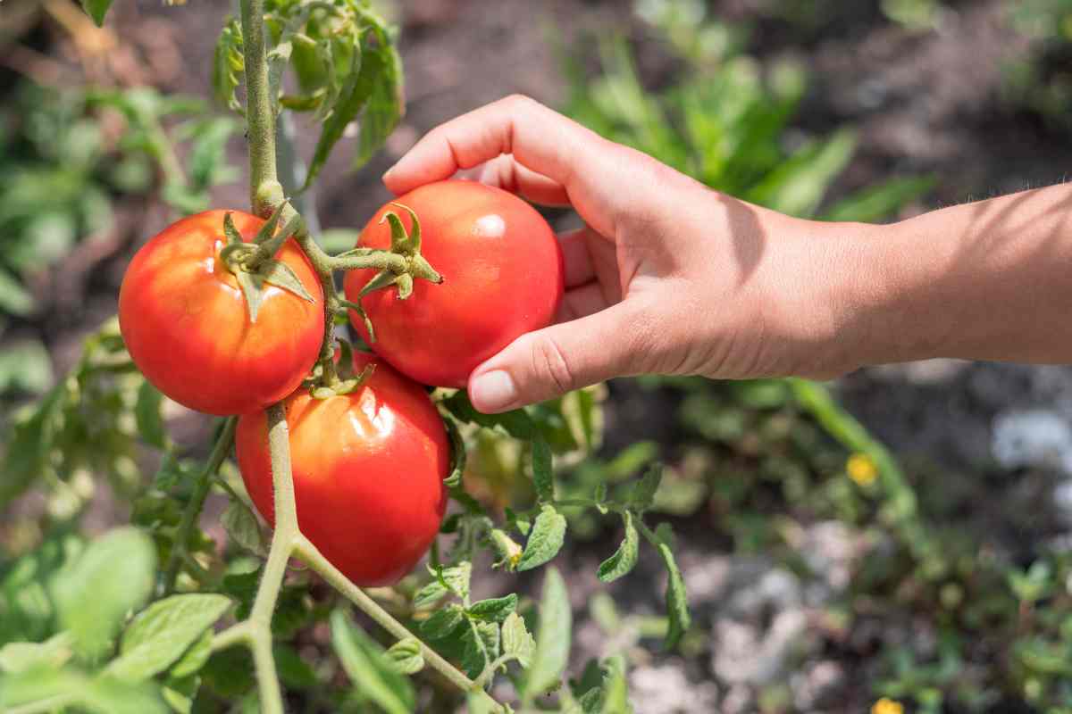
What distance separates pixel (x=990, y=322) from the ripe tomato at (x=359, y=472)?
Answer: 24 cm.
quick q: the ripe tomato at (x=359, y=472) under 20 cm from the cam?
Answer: No.
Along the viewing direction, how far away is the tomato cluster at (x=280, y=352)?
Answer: 47 cm.
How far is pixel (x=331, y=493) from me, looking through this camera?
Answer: 50 cm.
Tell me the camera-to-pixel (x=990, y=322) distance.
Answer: 56 cm.
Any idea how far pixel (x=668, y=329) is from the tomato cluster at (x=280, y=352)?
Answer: 15 cm.
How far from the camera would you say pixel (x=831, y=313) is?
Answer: 57 cm.
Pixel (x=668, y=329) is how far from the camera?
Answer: 55 cm.
